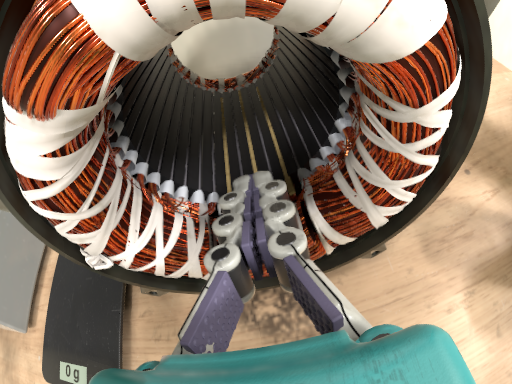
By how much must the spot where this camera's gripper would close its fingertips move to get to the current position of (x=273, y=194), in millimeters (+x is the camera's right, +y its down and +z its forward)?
(9, -4, -22)

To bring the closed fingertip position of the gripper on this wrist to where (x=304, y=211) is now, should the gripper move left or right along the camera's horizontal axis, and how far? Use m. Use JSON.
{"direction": "right", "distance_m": 0.032}

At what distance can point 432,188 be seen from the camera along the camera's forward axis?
12.1 cm

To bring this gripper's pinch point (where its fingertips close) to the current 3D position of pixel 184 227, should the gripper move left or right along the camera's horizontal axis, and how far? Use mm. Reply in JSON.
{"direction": "left", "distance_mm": 45}

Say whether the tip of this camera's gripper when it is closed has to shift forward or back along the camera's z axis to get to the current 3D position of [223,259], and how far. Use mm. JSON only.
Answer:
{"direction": "back", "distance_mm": 60}

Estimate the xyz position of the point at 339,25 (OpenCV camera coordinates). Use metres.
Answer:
(0.020, -0.040, 0.048)

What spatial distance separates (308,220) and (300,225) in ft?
0.038

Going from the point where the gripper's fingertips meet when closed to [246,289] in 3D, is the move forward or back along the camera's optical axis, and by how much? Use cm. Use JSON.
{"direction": "back", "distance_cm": 5.4}

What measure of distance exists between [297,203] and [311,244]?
3.0 centimetres

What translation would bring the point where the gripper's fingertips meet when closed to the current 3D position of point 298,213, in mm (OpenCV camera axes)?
(27, 9, 9)

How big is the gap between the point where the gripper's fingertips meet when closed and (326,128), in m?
0.066

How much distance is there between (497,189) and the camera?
17.7 cm

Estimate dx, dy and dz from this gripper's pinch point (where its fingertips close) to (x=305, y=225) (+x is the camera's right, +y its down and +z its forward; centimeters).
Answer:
(3.1, 1.6, 0.3)

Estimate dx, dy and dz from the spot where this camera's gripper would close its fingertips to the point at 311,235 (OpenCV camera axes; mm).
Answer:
(34, 22, 1)

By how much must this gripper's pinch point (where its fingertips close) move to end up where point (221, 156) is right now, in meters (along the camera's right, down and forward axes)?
(-0.029, -0.035, 0.056)

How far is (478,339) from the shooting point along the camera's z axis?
11.5 centimetres

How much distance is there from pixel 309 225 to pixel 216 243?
61 millimetres

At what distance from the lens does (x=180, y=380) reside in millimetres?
37

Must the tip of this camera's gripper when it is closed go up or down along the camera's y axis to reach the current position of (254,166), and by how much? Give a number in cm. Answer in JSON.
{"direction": "up", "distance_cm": 2.6}

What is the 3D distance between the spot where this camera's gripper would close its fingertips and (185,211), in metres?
0.049
